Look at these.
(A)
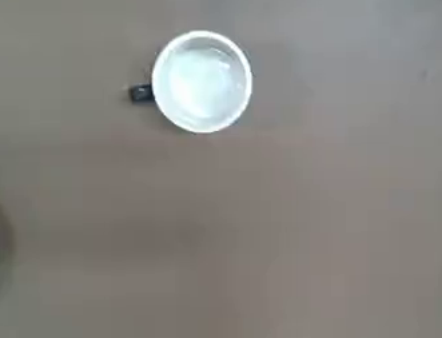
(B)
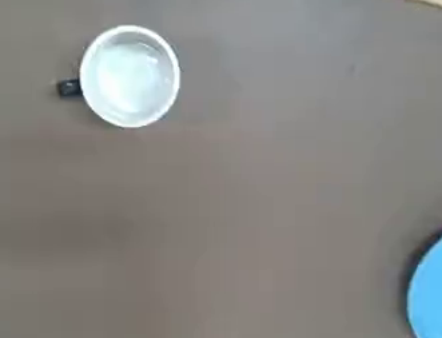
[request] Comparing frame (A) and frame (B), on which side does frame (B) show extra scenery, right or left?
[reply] right
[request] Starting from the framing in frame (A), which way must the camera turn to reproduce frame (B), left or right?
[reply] right
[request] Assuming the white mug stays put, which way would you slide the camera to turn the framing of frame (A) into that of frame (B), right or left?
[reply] right
